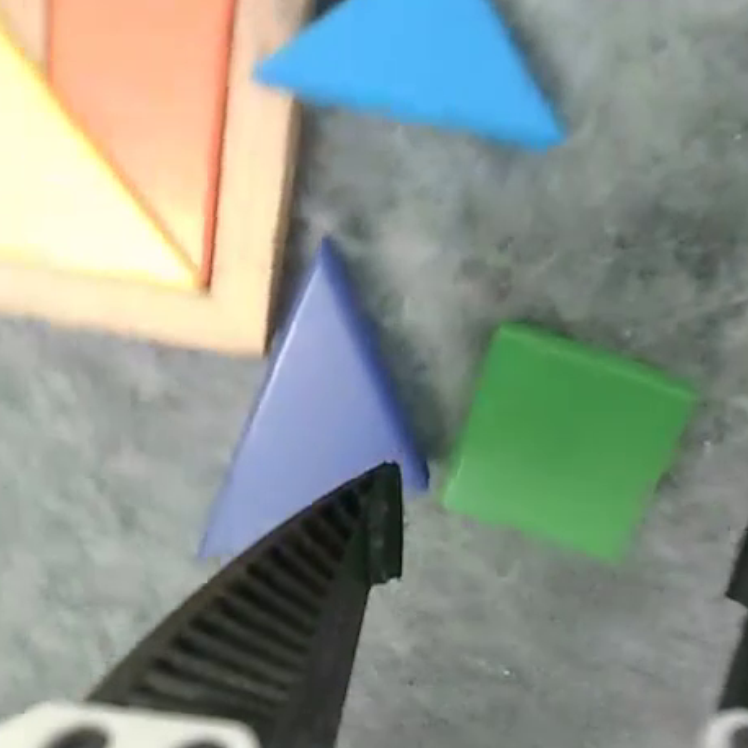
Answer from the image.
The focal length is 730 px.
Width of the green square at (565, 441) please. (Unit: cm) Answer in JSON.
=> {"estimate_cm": 3.6}
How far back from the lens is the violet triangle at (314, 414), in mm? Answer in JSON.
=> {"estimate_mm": 130}
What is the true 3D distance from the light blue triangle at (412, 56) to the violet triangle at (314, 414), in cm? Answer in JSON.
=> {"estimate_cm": 6.1}
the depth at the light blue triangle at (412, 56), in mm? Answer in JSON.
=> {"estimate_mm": 111}
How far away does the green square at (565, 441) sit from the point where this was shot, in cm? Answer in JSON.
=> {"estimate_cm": 13.0}
